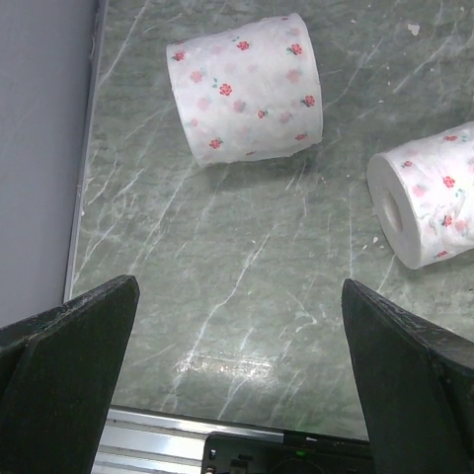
xyz of the white patterned roll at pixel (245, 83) relative to the camera, in mm, axes x right, y down, z forward.
=> (-6, -122, 300)
